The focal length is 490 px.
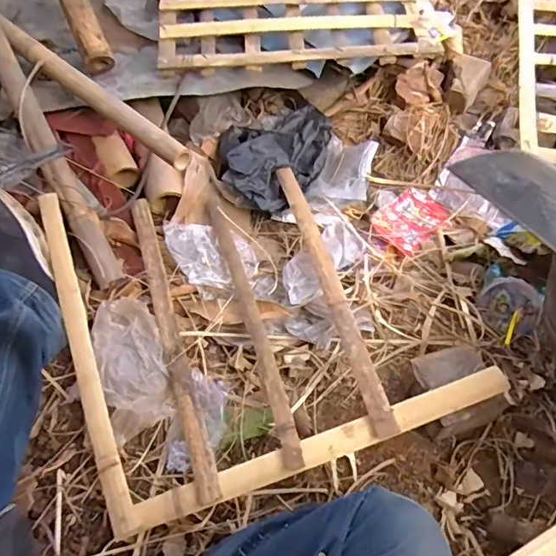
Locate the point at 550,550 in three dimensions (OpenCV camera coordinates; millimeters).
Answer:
(149, 149, 269)

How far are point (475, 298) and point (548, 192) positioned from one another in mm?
522

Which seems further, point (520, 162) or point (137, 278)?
point (137, 278)

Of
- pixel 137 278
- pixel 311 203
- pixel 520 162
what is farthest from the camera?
pixel 311 203

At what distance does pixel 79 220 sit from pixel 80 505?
16.77 inches

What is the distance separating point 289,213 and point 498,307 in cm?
38.7

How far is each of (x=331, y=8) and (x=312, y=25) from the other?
88mm

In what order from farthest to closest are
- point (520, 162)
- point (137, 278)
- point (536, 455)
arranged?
point (137, 278)
point (536, 455)
point (520, 162)

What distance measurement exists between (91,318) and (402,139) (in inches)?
26.68

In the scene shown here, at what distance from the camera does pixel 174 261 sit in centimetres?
83.2

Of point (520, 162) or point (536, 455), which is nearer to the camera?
point (520, 162)

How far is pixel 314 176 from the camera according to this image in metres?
0.960

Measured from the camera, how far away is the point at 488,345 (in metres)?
0.742

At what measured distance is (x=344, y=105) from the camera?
105.5 centimetres

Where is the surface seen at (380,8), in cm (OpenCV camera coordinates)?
(21.1, -55.5, 101.2)

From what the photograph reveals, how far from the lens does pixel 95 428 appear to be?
0.647m

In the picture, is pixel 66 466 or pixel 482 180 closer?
pixel 482 180

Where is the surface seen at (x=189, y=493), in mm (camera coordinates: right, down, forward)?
(-112, 271, 620)

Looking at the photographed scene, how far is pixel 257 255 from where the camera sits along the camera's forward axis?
860 millimetres

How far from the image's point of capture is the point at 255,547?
54.9cm

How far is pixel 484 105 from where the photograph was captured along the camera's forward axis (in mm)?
1024

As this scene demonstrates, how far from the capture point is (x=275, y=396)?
658 mm

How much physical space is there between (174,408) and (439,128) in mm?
743
